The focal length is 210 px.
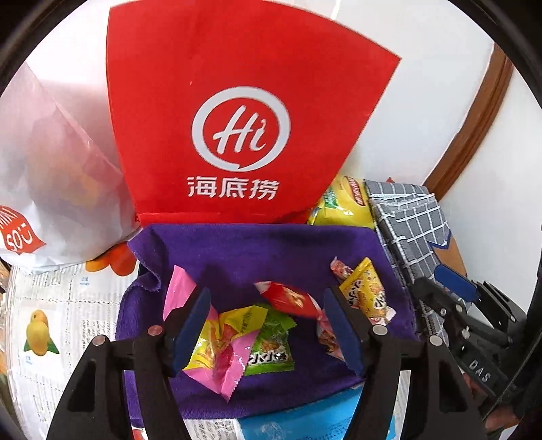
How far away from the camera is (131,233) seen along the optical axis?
0.790ft

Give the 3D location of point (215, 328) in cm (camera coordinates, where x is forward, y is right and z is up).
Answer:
(14.7, -3.9, -7.3)

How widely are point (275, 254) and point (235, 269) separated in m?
0.06

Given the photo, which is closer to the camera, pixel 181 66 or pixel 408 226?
pixel 181 66

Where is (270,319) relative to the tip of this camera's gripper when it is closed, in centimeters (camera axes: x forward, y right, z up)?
(4.6, 0.3, -4.0)

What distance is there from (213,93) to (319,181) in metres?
0.14

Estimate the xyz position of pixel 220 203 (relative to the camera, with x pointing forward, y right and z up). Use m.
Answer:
(0.224, -0.052, 0.035)

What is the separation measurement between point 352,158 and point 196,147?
311mm

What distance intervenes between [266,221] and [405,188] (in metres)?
0.32

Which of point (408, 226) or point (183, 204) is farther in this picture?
point (408, 226)

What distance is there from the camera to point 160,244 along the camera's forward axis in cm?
22.4

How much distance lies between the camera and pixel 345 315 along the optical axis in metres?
0.09

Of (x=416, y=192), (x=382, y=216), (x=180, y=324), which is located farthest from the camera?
(x=416, y=192)

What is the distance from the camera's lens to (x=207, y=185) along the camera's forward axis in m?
0.20

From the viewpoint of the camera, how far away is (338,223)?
12.02 inches

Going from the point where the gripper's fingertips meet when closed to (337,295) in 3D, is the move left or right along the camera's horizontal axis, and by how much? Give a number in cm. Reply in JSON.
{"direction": "right", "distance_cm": 3.7}

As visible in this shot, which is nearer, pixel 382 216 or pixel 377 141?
pixel 382 216

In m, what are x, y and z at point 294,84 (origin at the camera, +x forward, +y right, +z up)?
(0.128, 0.021, 0.115)

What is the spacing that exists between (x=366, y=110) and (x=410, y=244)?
28.3 cm

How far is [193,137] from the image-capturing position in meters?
0.15

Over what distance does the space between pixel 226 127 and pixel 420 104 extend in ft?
1.31

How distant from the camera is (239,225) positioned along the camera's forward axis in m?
0.25

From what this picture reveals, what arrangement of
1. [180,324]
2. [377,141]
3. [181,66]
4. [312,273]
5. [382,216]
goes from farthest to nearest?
[377,141] → [382,216] → [312,273] → [181,66] → [180,324]

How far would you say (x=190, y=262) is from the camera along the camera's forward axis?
0.787ft

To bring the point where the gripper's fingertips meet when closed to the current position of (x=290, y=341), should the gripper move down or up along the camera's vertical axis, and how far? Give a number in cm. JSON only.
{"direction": "down", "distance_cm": 8.4}

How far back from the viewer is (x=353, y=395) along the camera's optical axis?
0.463 ft

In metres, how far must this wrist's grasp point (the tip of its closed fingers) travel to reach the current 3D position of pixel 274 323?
0.07
